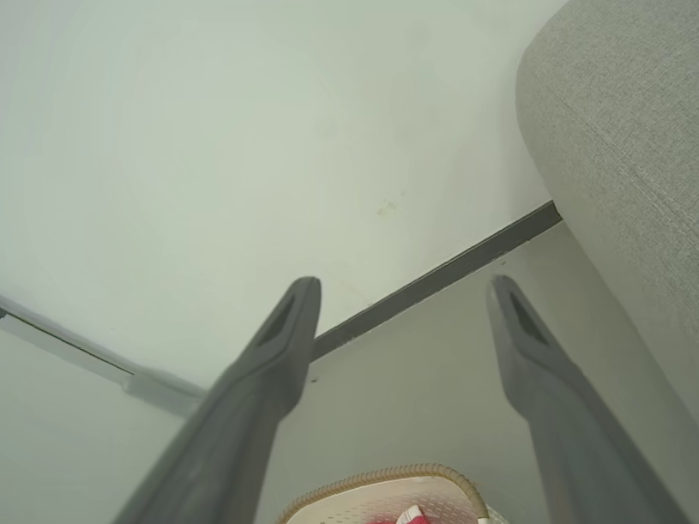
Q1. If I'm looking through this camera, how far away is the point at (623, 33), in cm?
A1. 28.7 cm from the camera.

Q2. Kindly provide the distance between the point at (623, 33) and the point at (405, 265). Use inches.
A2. Best guess: 19.5 in.

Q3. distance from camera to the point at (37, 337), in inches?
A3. 32.7 in, roughly.

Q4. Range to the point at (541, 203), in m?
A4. That's 0.640 m.

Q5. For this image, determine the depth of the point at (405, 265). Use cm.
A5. About 73.7 cm.

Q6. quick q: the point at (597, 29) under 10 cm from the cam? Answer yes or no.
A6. no

